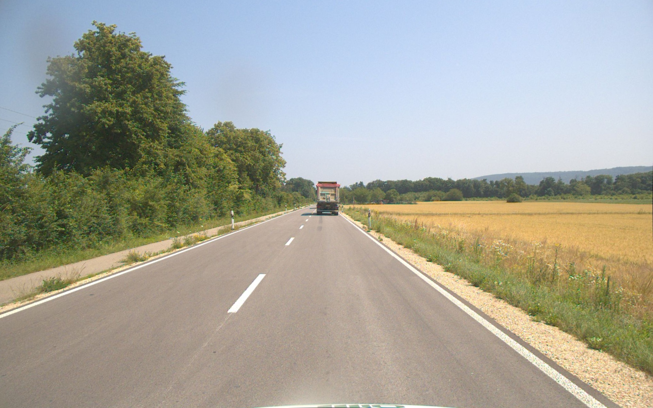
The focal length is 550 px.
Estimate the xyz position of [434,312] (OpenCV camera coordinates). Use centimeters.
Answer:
(148, 153, 789)

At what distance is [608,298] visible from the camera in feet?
27.8

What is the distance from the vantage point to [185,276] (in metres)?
11.9

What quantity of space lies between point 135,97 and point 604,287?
30.0m

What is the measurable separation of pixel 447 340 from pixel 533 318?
2.34m

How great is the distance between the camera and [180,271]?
12.7m

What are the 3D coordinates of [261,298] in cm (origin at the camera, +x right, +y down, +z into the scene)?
(-112, 148, 874)

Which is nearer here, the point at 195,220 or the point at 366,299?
the point at 366,299

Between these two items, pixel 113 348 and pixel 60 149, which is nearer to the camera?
pixel 113 348

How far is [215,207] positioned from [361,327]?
4210 centimetres

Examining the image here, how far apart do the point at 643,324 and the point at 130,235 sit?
22994 mm

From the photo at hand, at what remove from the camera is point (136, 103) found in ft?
108

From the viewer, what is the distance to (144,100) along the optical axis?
1310 inches

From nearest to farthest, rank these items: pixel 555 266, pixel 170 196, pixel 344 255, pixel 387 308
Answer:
pixel 387 308 → pixel 555 266 → pixel 344 255 → pixel 170 196

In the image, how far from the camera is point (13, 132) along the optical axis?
16917 mm

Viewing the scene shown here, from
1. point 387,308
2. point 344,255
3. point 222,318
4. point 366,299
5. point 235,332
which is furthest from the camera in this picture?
point 344,255

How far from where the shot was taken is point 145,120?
34866 mm

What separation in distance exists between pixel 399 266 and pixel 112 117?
25.0 m

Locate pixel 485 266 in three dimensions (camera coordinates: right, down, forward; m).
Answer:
(3.84, 1.56, 13.71)

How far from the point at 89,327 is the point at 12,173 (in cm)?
1128

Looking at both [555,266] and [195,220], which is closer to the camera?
[555,266]

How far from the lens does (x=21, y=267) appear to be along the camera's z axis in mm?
15209

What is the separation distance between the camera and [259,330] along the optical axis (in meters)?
6.64
